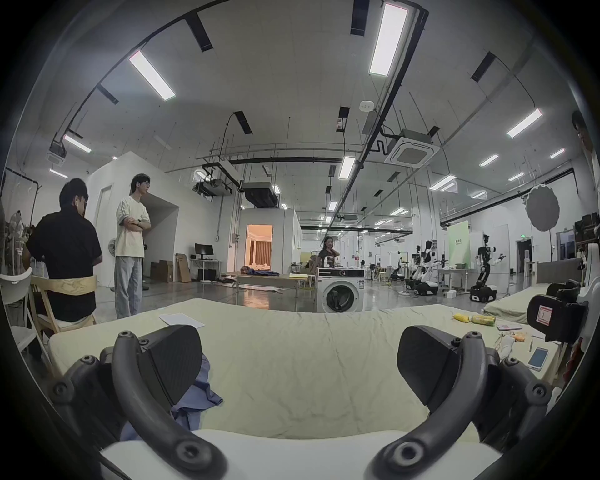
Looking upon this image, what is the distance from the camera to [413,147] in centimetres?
291.7

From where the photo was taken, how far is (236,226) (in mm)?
7021

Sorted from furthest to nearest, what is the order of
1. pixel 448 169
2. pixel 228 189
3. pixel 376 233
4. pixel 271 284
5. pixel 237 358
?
pixel 376 233
pixel 228 189
pixel 448 169
pixel 271 284
pixel 237 358

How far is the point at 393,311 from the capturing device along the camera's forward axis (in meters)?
1.091

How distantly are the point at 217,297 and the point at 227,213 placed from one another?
3978 mm

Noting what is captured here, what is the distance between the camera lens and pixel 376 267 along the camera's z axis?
26.583 ft

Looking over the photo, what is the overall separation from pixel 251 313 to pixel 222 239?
20.209ft

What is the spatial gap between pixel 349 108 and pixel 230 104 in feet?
11.792

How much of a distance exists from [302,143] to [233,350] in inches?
272.01

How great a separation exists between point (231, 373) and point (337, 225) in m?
8.876

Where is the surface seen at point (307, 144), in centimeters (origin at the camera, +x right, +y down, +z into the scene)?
(27.0, -365.0, 611.2)

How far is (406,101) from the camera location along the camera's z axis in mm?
3397

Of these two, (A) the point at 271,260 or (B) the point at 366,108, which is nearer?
(B) the point at 366,108

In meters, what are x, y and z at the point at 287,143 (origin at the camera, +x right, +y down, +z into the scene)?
(-0.480, -3.520, 5.817)

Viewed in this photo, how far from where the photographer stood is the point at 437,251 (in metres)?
5.897

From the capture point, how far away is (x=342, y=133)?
212.07 inches

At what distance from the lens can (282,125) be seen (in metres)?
5.177

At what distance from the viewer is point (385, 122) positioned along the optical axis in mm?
4409

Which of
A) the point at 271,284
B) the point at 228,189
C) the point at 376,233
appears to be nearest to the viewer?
the point at 271,284

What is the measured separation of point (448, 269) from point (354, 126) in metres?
5.279

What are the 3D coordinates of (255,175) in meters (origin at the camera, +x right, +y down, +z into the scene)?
(-2.261, -3.246, 8.336)

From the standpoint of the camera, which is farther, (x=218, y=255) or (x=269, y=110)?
(x=218, y=255)

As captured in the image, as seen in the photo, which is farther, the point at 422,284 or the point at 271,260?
the point at 271,260
